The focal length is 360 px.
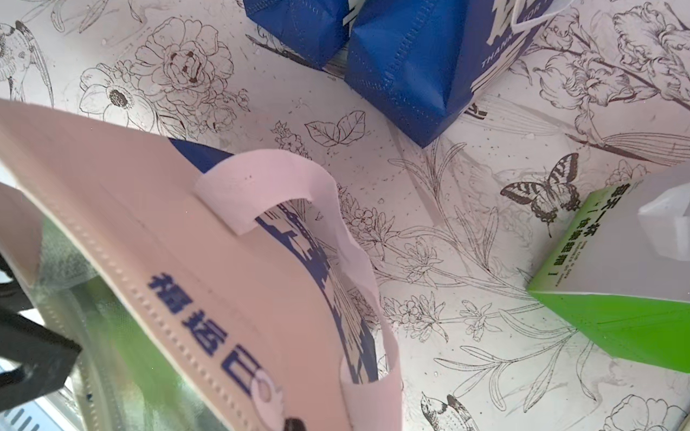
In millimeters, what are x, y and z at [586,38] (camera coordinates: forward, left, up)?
(467, -257, 180)

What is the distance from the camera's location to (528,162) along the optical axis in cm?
43.6

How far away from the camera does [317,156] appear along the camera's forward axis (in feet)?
1.313

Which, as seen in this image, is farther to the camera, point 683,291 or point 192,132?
point 192,132

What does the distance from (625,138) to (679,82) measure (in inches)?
3.34

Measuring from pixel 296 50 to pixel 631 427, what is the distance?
49.2 centimetres

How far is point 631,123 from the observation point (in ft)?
1.508

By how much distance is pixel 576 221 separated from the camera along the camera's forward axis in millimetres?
416

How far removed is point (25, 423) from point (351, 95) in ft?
1.545

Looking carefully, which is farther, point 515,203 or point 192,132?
point 515,203

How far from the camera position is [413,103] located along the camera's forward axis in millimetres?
354

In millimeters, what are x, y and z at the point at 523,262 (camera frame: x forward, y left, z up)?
(419, -180, -47)

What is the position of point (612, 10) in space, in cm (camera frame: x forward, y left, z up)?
(47.6, -28.7, 21.0)

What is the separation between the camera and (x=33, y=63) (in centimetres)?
36.6

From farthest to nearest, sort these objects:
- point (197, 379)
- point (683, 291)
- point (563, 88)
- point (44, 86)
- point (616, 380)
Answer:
point (563, 88), point (616, 380), point (44, 86), point (683, 291), point (197, 379)

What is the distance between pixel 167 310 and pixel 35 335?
0.056 m

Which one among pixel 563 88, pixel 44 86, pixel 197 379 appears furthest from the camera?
pixel 563 88

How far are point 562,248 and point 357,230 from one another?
0.197 metres

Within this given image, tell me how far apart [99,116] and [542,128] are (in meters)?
0.485

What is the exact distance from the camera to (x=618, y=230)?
0.346 m

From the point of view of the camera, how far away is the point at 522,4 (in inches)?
11.62

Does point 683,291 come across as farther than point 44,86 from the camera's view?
No

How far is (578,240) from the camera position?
15.12 inches
